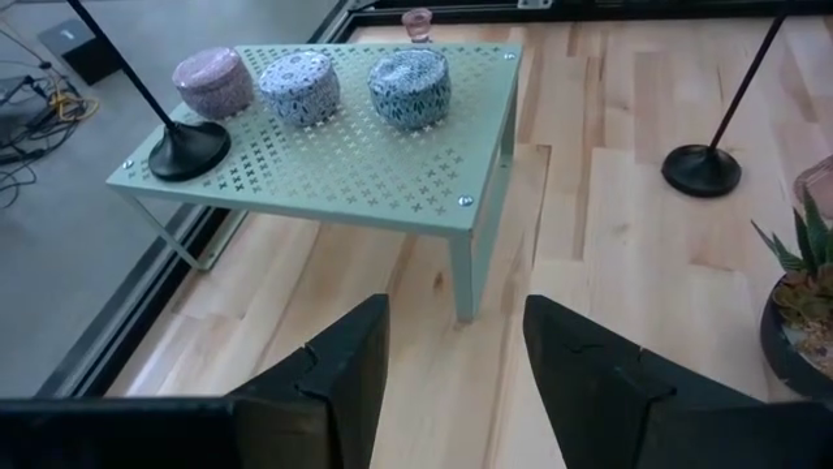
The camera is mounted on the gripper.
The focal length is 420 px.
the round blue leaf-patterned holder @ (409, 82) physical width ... 59 mm.
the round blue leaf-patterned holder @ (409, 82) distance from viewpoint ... 296 mm.
